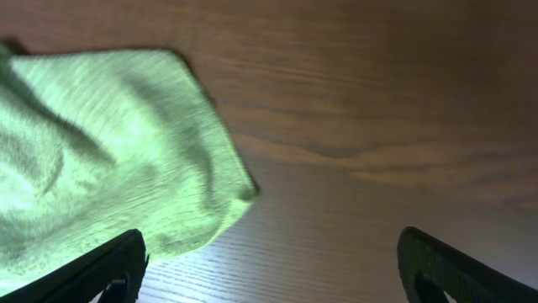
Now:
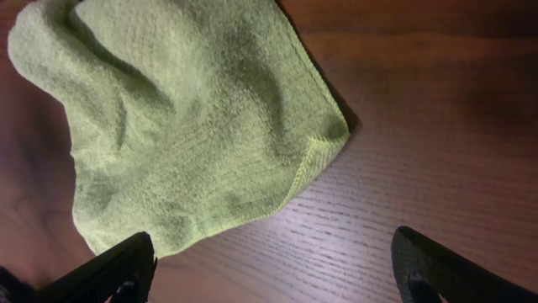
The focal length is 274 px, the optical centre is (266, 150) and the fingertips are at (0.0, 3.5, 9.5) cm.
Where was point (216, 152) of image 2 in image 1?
[159, 205]
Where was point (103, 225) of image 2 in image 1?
[15, 274]
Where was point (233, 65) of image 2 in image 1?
[185, 149]
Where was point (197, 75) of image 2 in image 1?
[155, 150]
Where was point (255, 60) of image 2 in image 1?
[198, 145]
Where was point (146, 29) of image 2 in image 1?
[108, 107]
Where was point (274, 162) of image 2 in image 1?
[204, 213]
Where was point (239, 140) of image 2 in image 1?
[178, 197]
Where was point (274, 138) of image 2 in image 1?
[206, 197]
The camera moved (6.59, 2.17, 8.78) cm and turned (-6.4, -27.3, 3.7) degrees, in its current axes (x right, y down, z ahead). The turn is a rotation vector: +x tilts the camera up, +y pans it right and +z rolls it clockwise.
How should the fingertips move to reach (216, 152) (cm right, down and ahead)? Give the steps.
In image 1: (159, 205)
Lens distortion: small
Without the rotation = (159, 205) rotated by (6.4, 27.3, -3.7) degrees = (298, 173)
Disparity in x = 298 - 216 = 82 px
Pixels from centre = 298 - 266 = 32 px
Depth = (focal length · move right - pixels from centre · move ahead) / disparity = (274 · 6.59 - 32 · 8.78) / 82 = (1805.66 - 280.96) / 82 = 1524.7 / 82 = 18.6 cm
Right of the camera = (x - centre x) · depth / focal length = (216 - 266) · 18.6 / 274 = -3.4 cm
Down from the camera = (y - centre y) · depth / focal length = (152 - 150) · 18.6 / 274 = 0.1 cm
From the fingertips = (right, down, depth) - fingertips = (-3.4, 0.1, 18.6) - (0.0, 3.5, 9.5) = (-3.4, -3.4, 9.1) cm
Is that point where the fingertips would close? no
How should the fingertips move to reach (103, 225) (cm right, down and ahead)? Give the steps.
In image 1: (15, 274)
Lens distortion: small
Without the rotation = (15, 274) rotated by (6.4, 27.3, -3.7) degrees = (201, 223)
Disparity in x = 201 - 103 = 98 px
Pixels from centre = 201 - 266 = -65 px
Depth = (focal length · move right - pixels from centre · move ahead) / disparity = (274 · 6.59 - (-65) · 8.78) / 98 = (1805.66 - (-570.7)) / 98 = 2376.36 / 98 = 24.2 cm
Right of the camera ≈ -14.5 cm
Down from the camera ≈ 6.7 cm
From the fingertips = (right, down, depth) - fingertips = (-14.5, 6.7, 24.2) - (0.0, 3.5, 9.5) = (-14.5, 3.2, 14.7) cm
Is that point where the fingertips would close? no
